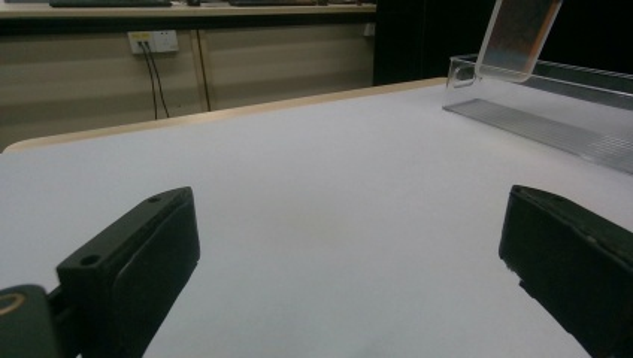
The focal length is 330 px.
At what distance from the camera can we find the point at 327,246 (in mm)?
226

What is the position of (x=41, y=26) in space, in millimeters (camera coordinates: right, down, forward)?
(-900, -501, 1051)

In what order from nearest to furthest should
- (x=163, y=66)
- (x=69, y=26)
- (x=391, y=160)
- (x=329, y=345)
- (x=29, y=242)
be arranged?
(x=329, y=345) < (x=29, y=242) < (x=391, y=160) < (x=69, y=26) < (x=163, y=66)

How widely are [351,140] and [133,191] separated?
22.8 cm

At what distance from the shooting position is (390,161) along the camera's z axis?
1.102 ft

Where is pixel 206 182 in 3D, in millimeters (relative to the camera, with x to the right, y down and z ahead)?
(-100, 3, 294)

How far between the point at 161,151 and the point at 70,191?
9.0 cm

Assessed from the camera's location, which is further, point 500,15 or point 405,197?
point 500,15

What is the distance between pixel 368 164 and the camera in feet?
1.08

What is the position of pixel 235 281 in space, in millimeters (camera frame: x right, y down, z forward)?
(-50, 63, 199)

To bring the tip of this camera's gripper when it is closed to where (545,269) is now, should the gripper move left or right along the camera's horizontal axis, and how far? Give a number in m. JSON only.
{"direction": "right", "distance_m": 0.045}

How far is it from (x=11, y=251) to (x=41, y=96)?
1.25 meters

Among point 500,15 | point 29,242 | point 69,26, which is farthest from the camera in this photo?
point 69,26

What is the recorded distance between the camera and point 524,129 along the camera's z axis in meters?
0.40

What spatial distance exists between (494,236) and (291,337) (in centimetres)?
16.6

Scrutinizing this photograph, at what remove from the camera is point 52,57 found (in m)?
1.11

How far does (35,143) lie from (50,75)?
3.202 ft

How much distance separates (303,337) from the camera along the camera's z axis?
168 millimetres

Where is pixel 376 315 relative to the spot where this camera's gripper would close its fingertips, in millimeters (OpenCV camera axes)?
(24, 68, 66)

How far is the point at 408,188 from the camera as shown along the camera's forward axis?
0.29m

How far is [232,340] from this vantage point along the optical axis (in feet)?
0.54

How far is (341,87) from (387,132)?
1567 mm

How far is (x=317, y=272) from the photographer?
207 mm

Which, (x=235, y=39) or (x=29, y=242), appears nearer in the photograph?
(x=29, y=242)

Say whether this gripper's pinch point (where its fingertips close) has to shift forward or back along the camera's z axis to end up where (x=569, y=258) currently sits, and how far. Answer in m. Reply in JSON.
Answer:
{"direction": "back", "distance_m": 0.043}

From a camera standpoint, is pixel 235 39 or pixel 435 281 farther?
pixel 235 39

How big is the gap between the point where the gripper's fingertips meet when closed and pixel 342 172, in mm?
203
